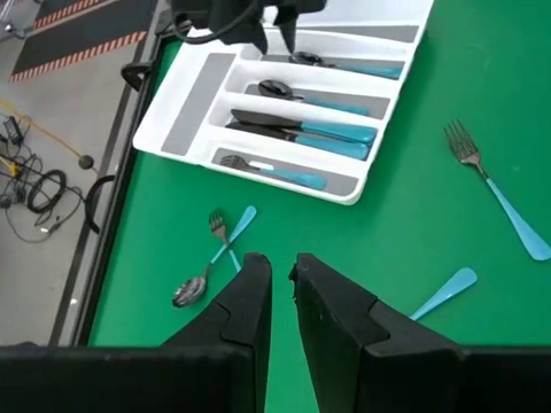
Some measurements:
Can you see if the light-blue handle @ (538, 250) is left of the fingertips? Return a boolean.
false
Should the TCP slide left or right to align with the blue handle @ (357, 133)?
right
The blue handle @ (357, 133): how far in front of the fingers, along the direction the hand points in millimeters?
379
Is the fork @ (463, 145) within a radius of 600 millimetres around the gripper fingertips? Return a boolean.
true
